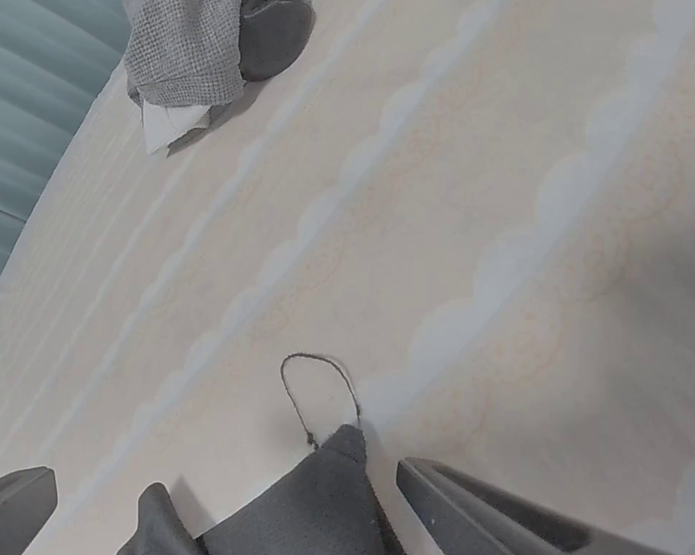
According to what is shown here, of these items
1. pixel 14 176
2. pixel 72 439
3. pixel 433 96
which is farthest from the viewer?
pixel 14 176

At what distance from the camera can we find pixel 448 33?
0.523 feet

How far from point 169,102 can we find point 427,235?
20.6 centimetres

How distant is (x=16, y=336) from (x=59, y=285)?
0.724 feet

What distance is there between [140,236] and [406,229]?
0.720 ft

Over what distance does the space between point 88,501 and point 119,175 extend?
1.137 feet

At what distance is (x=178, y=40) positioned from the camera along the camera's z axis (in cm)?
19.2

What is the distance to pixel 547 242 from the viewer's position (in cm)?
10.9

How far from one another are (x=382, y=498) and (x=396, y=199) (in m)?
0.102

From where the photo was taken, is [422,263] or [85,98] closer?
[422,263]

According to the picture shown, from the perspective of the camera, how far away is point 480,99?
13.9 cm

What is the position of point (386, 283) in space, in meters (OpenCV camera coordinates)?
(0.014, 0.002, 0.134)

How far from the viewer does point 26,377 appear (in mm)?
331

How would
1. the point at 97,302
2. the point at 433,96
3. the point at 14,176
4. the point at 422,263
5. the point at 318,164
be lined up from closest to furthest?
the point at 422,263
the point at 433,96
the point at 318,164
the point at 97,302
the point at 14,176

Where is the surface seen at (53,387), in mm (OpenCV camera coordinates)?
(-264, 107, 266)

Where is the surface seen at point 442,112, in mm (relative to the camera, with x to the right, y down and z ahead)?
(40, -64, 147)

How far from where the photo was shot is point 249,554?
104 millimetres

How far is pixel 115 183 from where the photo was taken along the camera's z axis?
0.361 meters

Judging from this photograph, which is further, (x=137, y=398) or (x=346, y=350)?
(x=137, y=398)

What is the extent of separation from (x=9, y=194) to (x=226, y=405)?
61.35 inches

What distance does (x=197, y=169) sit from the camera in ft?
0.810

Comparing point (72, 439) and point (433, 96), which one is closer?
point (433, 96)

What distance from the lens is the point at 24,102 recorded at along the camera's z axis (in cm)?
91.5
